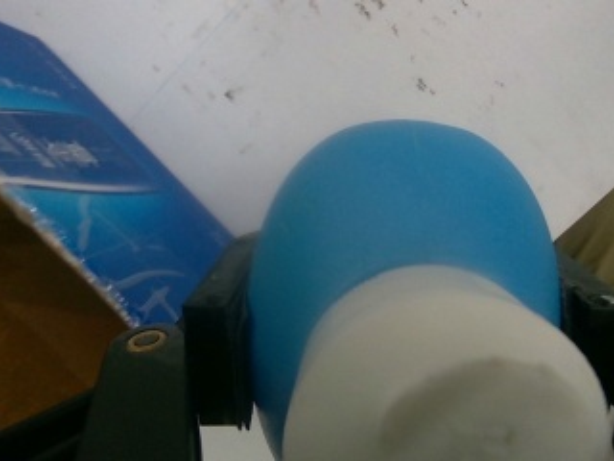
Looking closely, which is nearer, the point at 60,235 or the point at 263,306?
the point at 263,306

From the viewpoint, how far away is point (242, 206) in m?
0.334

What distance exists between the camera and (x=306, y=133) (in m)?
0.321

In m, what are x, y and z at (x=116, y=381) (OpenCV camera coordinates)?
(-0.029, 0.023, 0.066)

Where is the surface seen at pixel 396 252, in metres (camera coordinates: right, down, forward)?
(0.017, 0.004, 0.076)

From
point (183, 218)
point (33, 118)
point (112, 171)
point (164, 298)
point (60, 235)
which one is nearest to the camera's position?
point (60, 235)

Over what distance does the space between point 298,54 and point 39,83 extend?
0.167 meters

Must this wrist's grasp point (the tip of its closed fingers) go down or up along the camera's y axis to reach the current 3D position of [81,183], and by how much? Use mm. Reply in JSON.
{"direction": "up", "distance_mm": 31}

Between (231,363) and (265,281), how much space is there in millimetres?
17

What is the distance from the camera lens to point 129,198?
248 mm

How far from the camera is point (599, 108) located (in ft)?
0.980

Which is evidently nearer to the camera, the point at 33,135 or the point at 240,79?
the point at 33,135

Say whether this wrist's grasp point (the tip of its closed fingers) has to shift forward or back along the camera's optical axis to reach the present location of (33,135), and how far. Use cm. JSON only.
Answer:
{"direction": "forward", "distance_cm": 10.5}

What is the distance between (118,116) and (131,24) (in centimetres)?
6.8

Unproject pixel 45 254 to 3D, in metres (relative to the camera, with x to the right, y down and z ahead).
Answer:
(-0.183, 0.017, 0.310)

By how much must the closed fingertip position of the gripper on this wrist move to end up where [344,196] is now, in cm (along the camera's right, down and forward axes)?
(-1.3, -1.4, -2.8)

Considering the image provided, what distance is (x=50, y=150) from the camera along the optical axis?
21.9cm

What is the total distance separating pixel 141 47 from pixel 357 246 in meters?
0.312

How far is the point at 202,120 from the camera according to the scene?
1.071 ft

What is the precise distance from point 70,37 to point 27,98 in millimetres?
115

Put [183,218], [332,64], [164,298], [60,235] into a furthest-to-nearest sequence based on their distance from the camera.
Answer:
[332,64], [183,218], [164,298], [60,235]

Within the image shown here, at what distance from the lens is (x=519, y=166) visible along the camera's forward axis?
12.25 inches

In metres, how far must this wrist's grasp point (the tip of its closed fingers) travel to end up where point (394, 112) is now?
0.228

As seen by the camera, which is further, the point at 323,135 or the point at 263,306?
the point at 323,135

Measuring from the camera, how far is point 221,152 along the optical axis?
329mm

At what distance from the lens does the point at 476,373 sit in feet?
0.165

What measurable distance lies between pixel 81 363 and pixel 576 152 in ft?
1.234
